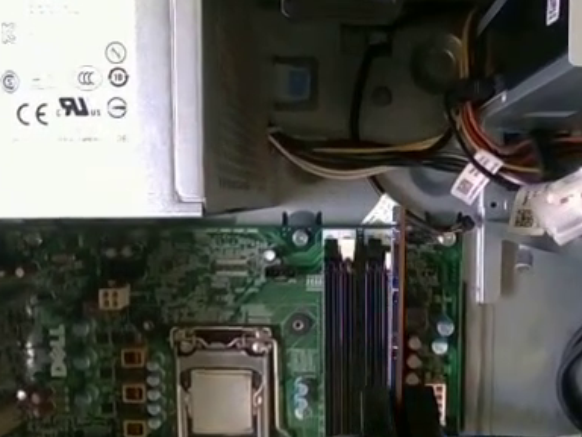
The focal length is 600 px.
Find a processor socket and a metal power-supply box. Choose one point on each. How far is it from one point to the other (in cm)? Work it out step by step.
Processor socket: at (226, 364), depth: about 29.7 cm
Metal power-supply box: at (62, 56), depth: about 14.9 cm
Difference across the image: about 10.7 cm
Depth difference = 29.7 - 14.9 = 14.8 cm
Distance = sqrt(difference across the image^2 + depth difference^2) = sqrt(10.7^2 + 14.8^2) = 18.3 cm
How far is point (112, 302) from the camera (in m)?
0.294
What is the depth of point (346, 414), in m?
0.297
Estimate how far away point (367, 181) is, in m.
0.302
